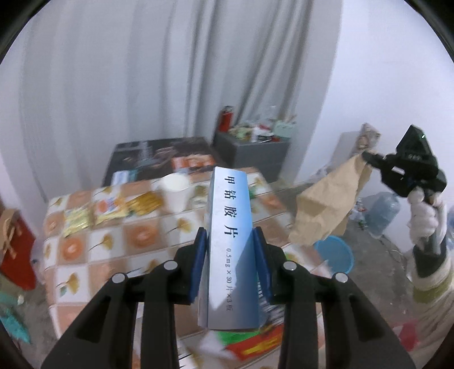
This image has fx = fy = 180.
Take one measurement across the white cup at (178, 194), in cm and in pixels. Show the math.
Real span ≈ 9.9 cm
Opposite edges: (173, 173), (182, 210)
Span in the image = √((182 - 173)² + (210 - 173)²) = 38 px
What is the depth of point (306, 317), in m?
0.045
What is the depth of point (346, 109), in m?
1.239
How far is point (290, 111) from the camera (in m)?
1.341
